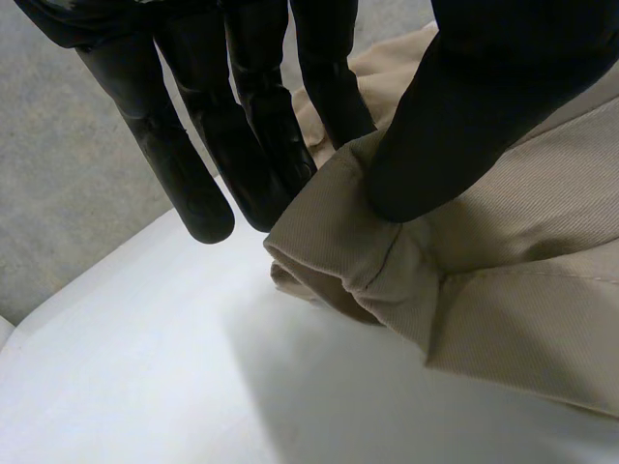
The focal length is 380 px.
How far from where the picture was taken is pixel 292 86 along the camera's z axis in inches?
27.13

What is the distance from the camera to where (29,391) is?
33.6 centimetres

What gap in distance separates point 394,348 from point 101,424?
0.625 feet

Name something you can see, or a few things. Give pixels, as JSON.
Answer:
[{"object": "hem", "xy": [348, 262]}]

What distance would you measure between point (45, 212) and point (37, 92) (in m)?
0.176

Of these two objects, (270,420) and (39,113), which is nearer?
(270,420)

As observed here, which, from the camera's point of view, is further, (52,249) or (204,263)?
(52,249)

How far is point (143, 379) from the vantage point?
245 millimetres

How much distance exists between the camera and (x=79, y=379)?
0.975 ft

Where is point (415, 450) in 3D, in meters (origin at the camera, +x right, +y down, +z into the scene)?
(0.034, 0.071, 0.123)

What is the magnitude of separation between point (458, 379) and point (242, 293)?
6.50 inches

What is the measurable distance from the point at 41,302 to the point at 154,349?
1.527 feet

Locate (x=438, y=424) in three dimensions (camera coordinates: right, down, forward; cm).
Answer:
(4.3, 6.3, 12.6)

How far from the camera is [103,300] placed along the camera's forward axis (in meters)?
0.428

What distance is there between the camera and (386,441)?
13.0cm

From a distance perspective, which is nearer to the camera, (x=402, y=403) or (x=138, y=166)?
(x=402, y=403)

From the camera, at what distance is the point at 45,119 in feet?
1.823

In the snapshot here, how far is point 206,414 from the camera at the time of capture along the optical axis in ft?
0.615
